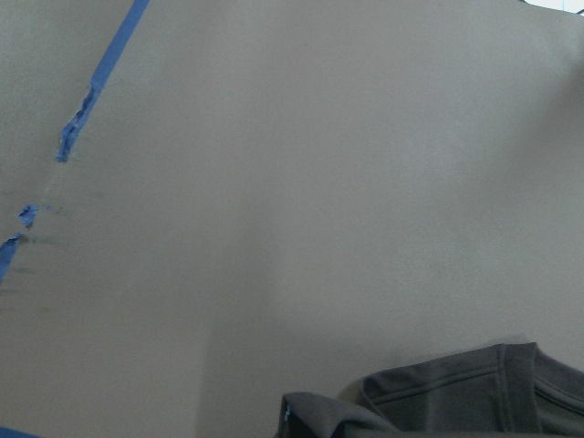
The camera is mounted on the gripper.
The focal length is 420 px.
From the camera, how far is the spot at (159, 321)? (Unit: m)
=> 0.233 meters
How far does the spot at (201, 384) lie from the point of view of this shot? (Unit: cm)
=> 22.5 centimeters
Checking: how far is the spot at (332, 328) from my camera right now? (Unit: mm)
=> 245 millimeters
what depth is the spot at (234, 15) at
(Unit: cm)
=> 31.1 centimeters
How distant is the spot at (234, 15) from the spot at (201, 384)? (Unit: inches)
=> 9.9 inches
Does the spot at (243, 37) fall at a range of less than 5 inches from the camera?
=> no
